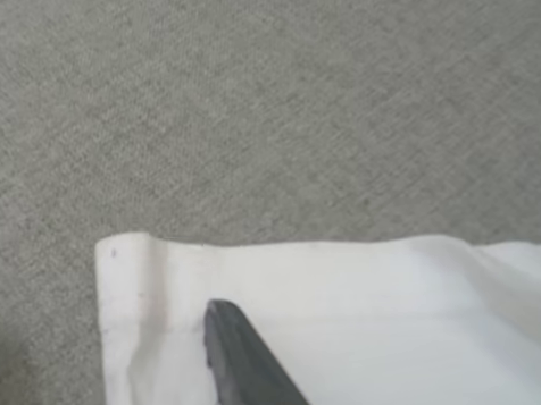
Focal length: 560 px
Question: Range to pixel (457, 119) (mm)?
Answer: ~147 mm

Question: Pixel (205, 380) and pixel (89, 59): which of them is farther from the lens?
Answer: pixel (89, 59)

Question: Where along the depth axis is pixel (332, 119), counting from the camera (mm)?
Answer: ~139 mm

